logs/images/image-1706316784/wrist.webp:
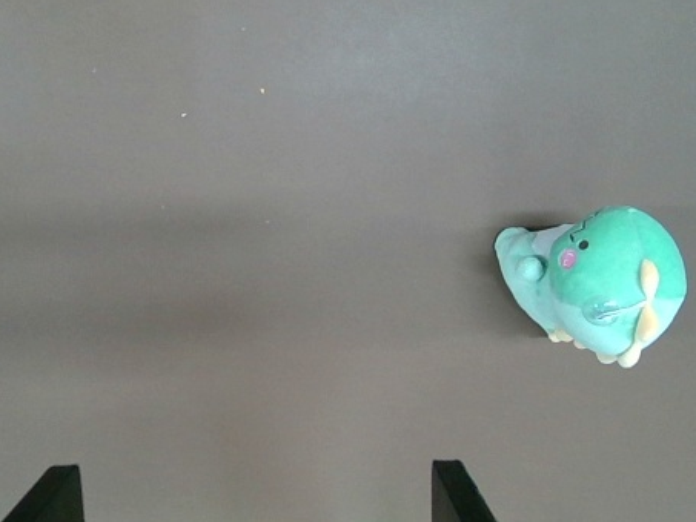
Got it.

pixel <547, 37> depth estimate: 60.6 centimetres
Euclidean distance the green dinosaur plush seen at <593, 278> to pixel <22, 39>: 57.2 centimetres
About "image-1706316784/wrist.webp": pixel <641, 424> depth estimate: 71.7 centimetres
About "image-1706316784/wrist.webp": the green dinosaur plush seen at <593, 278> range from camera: 49.1 centimetres
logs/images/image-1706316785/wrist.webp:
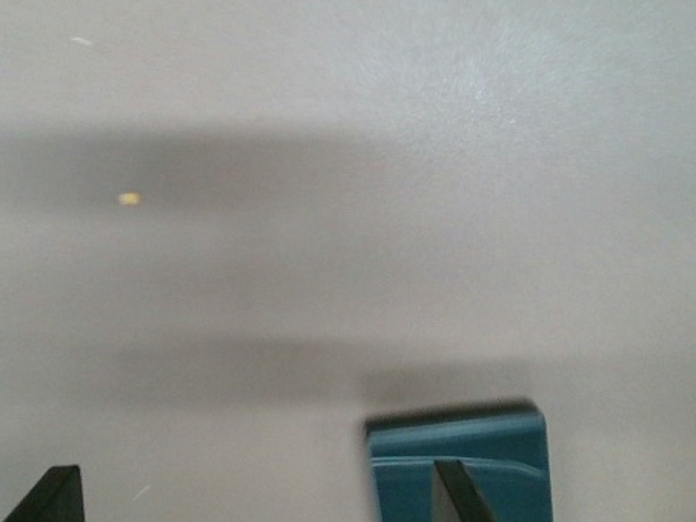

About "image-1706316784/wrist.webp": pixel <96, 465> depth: 66.8 centimetres
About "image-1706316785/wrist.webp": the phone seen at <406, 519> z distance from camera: 26.3 centimetres
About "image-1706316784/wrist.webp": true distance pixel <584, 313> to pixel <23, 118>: 55.9 centimetres
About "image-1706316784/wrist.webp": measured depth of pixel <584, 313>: 50.1 centimetres
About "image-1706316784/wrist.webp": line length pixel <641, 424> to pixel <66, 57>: 74.8 centimetres
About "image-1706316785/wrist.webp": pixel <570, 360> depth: 25.7 centimetres
